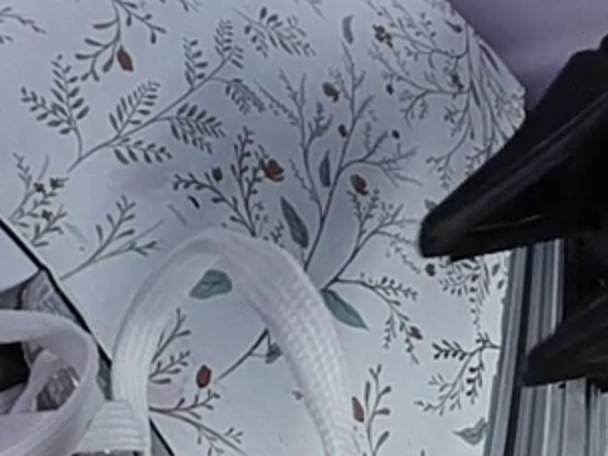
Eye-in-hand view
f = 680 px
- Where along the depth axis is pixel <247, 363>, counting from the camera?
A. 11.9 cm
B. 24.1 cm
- B
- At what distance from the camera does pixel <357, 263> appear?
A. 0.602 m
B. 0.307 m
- B
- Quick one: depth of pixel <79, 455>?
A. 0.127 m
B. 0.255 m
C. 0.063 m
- A
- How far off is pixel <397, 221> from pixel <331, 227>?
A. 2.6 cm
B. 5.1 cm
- B
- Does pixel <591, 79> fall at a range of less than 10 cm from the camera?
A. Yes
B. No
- B
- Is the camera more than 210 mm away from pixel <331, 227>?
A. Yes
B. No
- A
